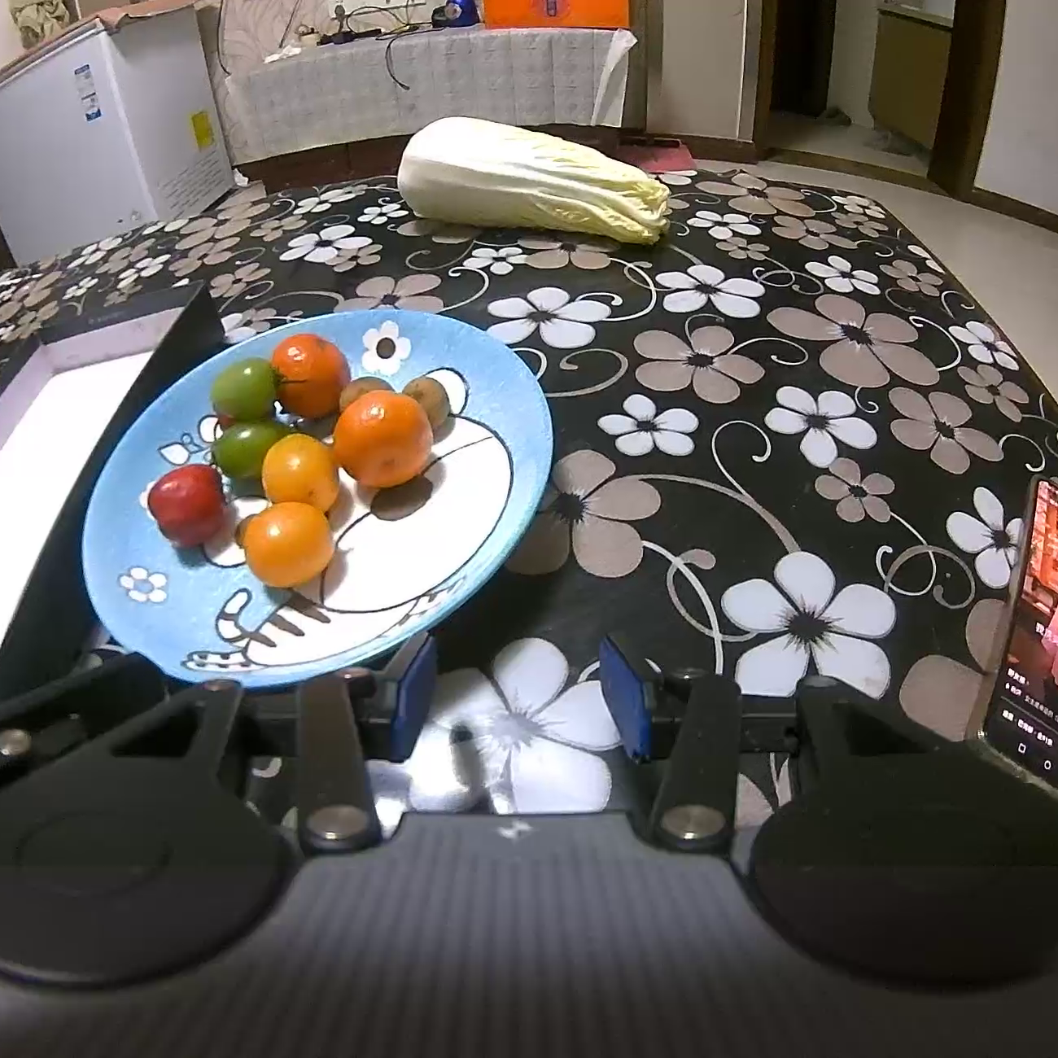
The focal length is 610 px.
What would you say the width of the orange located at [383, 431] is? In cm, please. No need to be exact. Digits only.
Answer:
4
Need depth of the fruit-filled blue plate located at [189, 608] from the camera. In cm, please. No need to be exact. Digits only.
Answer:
21
